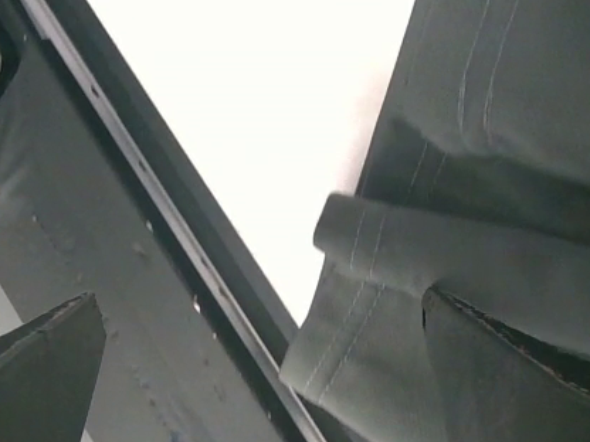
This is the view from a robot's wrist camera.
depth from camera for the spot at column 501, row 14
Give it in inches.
roughly 5.7 inches
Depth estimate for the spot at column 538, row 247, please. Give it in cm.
roughly 14.8 centimeters
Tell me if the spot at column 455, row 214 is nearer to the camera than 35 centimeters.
yes
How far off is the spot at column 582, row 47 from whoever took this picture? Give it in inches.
roughly 5.4 inches
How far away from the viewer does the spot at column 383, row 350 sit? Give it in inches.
roughly 7.2 inches
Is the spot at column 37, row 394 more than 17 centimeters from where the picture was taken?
no
